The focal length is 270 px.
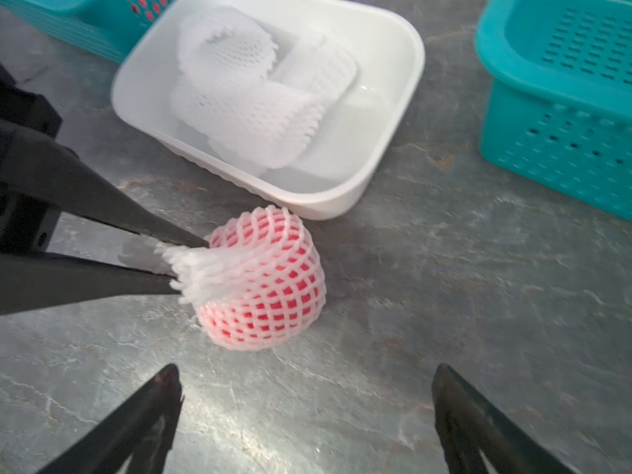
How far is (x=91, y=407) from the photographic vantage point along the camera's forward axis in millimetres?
212

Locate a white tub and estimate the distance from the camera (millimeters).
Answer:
(394, 122), 178 millimeters

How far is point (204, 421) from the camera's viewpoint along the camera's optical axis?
0.199 m

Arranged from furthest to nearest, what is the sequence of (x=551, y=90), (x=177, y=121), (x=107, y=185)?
1. (x=177, y=121)
2. (x=551, y=90)
3. (x=107, y=185)

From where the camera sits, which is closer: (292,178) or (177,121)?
(292,178)

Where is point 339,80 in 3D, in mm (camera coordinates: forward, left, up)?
(236, -21, 131)

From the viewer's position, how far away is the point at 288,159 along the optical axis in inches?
7.60

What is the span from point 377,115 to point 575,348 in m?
0.219

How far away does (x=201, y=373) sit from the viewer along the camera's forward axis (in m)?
0.208

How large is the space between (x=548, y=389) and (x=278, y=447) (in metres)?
0.182

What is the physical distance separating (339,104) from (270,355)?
22.1 cm

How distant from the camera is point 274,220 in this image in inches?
6.25

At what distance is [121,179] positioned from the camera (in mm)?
276

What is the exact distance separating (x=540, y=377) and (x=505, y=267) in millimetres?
68

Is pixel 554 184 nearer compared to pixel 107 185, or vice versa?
pixel 107 185

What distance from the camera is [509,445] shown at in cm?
6.3

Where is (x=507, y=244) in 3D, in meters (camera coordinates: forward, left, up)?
(0.208, -0.144, -0.005)

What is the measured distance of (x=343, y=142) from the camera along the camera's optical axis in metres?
0.248
